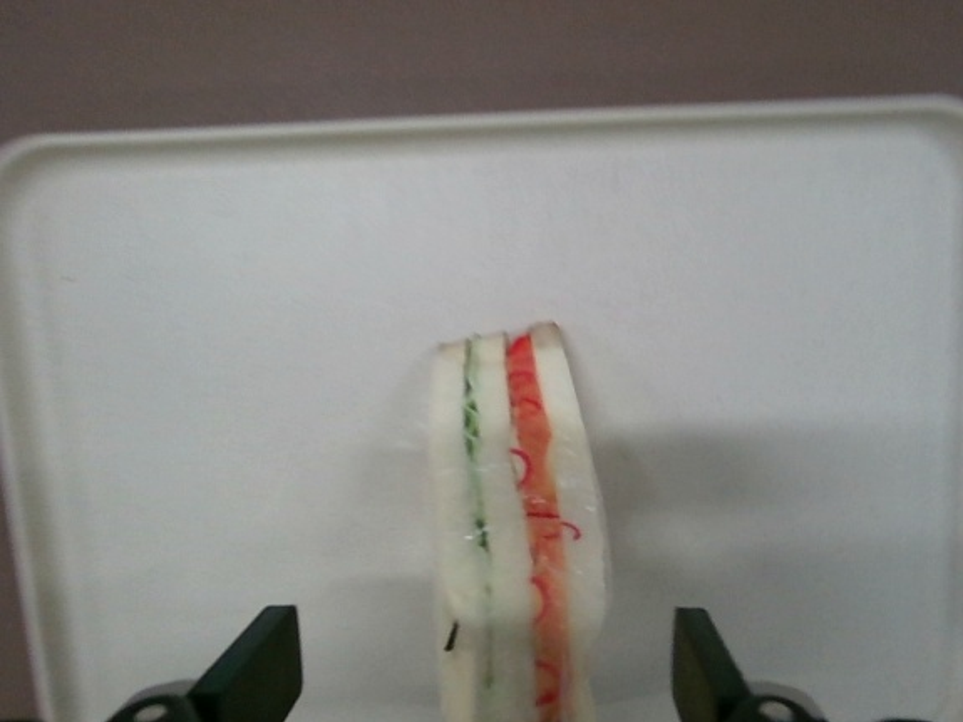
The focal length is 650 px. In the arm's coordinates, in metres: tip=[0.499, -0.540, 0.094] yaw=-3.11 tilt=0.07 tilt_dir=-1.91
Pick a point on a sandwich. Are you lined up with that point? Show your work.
Sandwich: pixel (511, 555)
Going straight down, the gripper lands at: (494, 596)
Error right in the picture ≈ 0.004 m
Error up in the picture ≈ 0.010 m
Picture right, in the arm's axes = (cos(yaw), sin(yaw)) = (cos(-3.11), sin(-3.11)) = (-1.000, -0.032)
Picture up, in the arm's axes = (-sin(yaw), cos(yaw)) = (0.032, -1.000)
Move = error right * picture right + error up * picture up = 0.004 * (-1.000, -0.032) + 0.010 * (0.032, -1.000) = (-0.004, -0.010) m
Target = tip + move = (0.499, -0.540) + (-0.004, -0.010) = (0.495, -0.550) m
Distance to move = sqrt((-0.004)^2 + (-0.010)^2) = 0.011 m
Lined up (within 0.02 m)? 0.011 < 0.02, so yes
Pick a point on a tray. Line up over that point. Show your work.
Tray: pixel (218, 337)
Going straight down, the gripper lands at: (494, 596)
Error right in the picture ≈ -0.106 m
Error up in the picture ≈ 0.073 m
Picture right, in the arm's axes = (cos(yaw), sin(yaw)) = (cos(-3.11), sin(-3.11)) = (-1.000, -0.032)
Picture up, in the arm's axes = (-sin(yaw), cos(yaw)) = (0.032, -1.000)
Move = error right * picture right + error up * picture up = -0.106 * (-1.000, -0.032) + 0.073 * (0.032, -1.000) = (0.108, -0.070) m
Target = tip + move = (0.499, -0.540) + (0.108, -0.070) = (0.607, -0.610) m
Distance to move = sqrt(0.108^2 + (-0.070)^2) = 0.129 m
Lined up to begin with (within 0.02 m)? 0.129 >= 0.02, so no
